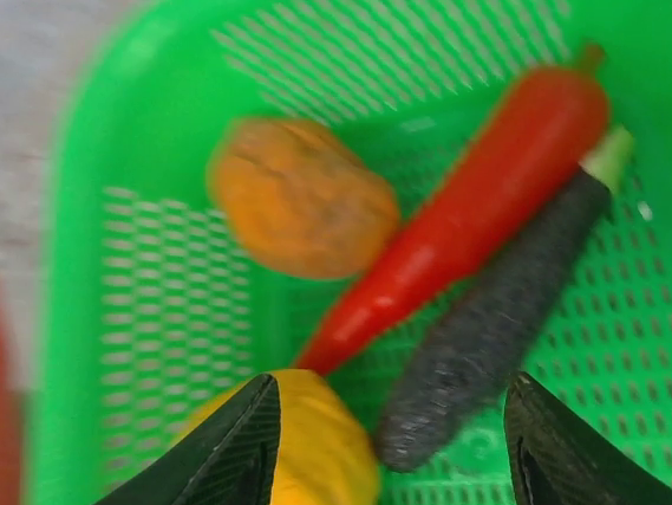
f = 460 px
Quick question: up or down in the image to get the gripper away from the green basket at <392, 45>?
Down.
In the wrist camera's frame, what's the left/right, up/down and forward/back translation from the green basket at <392, 45> to the food at <311, 214>?
3 centimetres to the left, then 7 centimetres down, then 1 centimetre back.
Which way in the image, up or down, should the robot move the long red toy pepper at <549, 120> to put it at the food?
Down.
